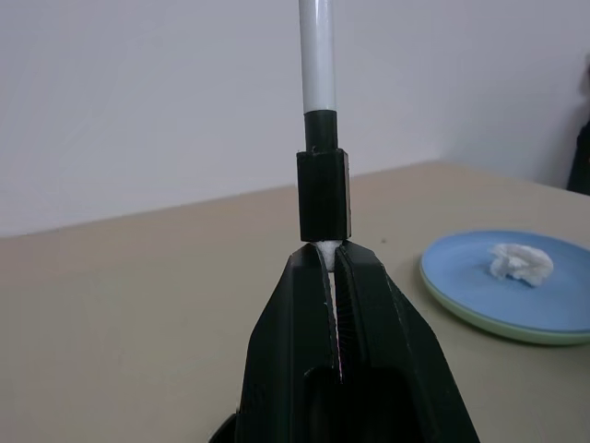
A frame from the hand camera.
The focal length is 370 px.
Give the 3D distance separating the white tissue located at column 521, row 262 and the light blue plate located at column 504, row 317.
7.6cm
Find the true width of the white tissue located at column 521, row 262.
3.7cm
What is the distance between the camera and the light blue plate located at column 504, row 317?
33.6cm
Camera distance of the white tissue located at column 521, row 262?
37.8cm
